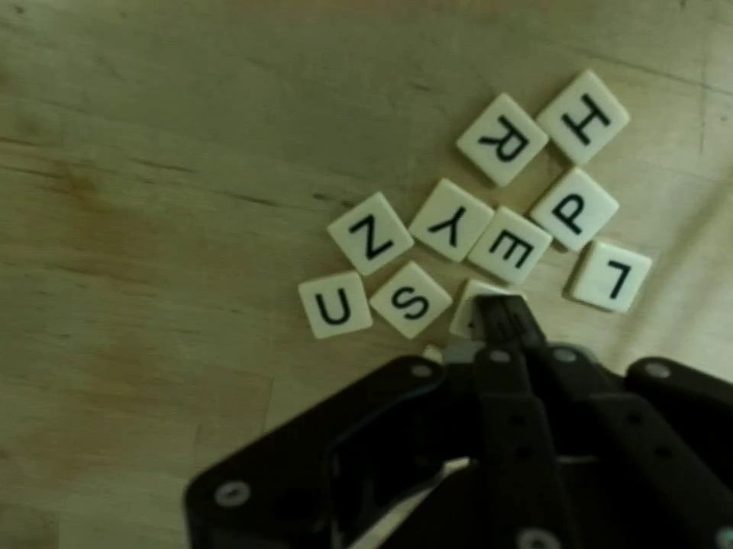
- At which pixel can you see a cream letter tile, and how far away, in meters?
- (x=466, y=306), 0.17 m
- How far does the camera sit from the surface at (x=201, y=309) in meters?
- 0.18 m
